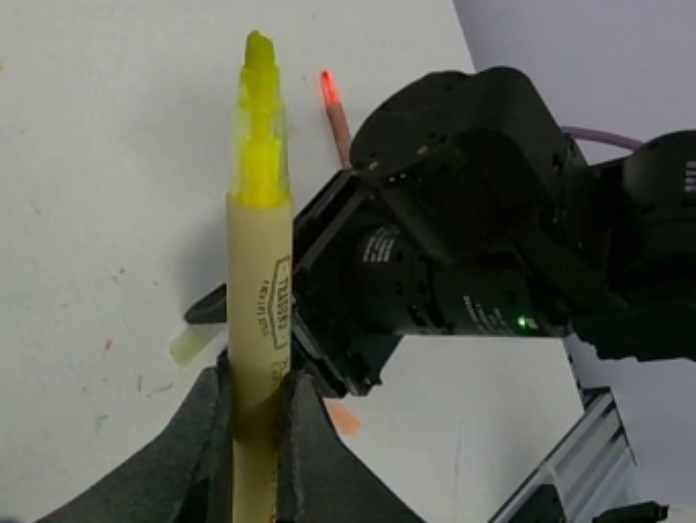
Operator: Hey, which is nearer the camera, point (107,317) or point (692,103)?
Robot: point (107,317)
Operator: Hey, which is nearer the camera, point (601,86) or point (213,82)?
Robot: point (213,82)
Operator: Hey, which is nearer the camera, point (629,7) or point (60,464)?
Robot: point (60,464)
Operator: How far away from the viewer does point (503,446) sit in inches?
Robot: 27.1
